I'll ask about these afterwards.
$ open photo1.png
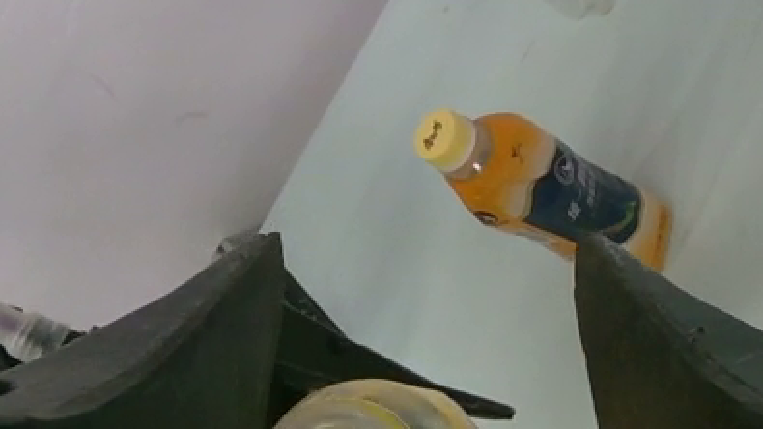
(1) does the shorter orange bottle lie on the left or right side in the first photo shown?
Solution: right
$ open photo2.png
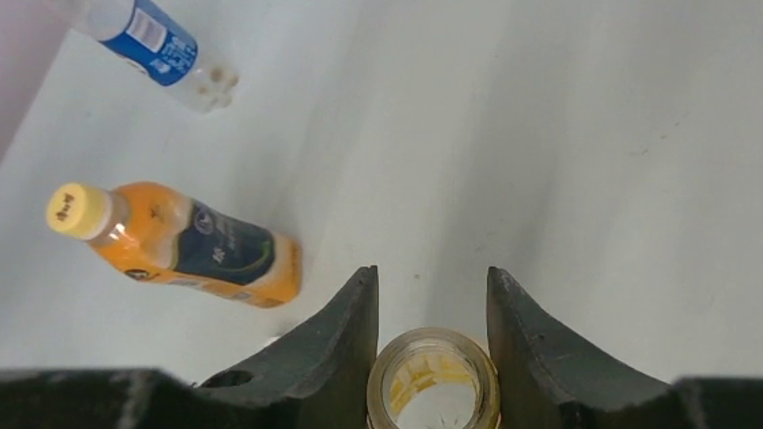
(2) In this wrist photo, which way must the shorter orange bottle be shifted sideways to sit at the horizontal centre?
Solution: right
